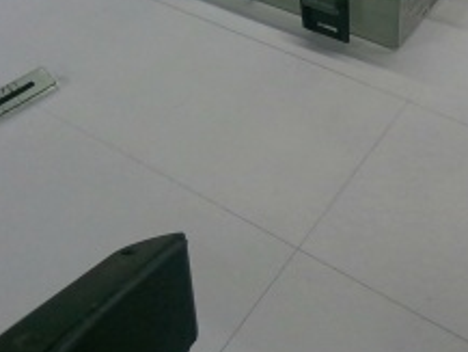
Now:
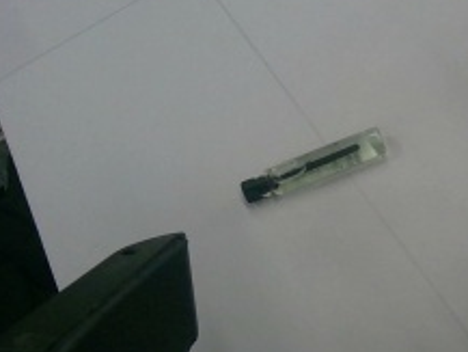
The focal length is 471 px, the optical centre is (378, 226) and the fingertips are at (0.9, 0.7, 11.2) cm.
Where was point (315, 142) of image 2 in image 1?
out of view
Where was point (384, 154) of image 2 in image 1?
[56, 84]
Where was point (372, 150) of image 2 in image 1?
[44, 83]
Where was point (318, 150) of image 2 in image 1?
out of view
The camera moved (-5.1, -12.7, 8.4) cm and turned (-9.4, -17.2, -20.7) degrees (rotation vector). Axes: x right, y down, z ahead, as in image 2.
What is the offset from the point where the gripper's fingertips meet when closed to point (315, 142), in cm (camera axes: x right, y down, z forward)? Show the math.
Match in image 1: out of view, so can't triangulate
Estimated depth ~ 17.6 cm
Right of the camera = (x - centre x) * depth / focal length = (315 - 378) * 17.6 / 471 = -2.4 cm
Down from the camera = (y - centre y) * depth / focal length = (142 - 226) * 17.6 / 471 = -3.1 cm
From the fingertips = (right, down, depth) - fingertips = (-2.4, -3.1, 17.6) - (0.9, 0.7, 11.2) = (-3.3, -3.8, 6.4) cm
Between the fingers? no
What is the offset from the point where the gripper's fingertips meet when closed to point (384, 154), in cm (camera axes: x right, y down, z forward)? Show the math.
Match in image 1: (56, 84)
Lens distortion: small
With the camera's turn undone = (56, 84) rotated by (9.4, 17.2, 20.7) degrees = (291, -58)
Parallax in y = -58 - 154 = -212 px
Pixels from centre = -58 - 226 = -284 px
Depth = (focal length * move down - pixels from centre * move ahead) / parallax = (471 * (-12.7) - (-284) * 8.4) / (-212) = (-5981.7 - (-2385.6)) / (-212) = -3596.1 / (-212) = 17.0 cm
Right of the camera = (x - centre x) * depth / focal length = (384 - 378) * 17.0 / 471 = 0.2 cm
Down from the camera = (y - centre y) * depth / focal length = (154 - 226) * 17.0 / 471 = -2.6 cm
From the fingertips = (right, down, depth) - fingertips = (0.2, -2.6, 17.0) - (0.9, 0.7, 11.2) = (-0.7, -3.3, 5.8) cm
Between the fingers? no
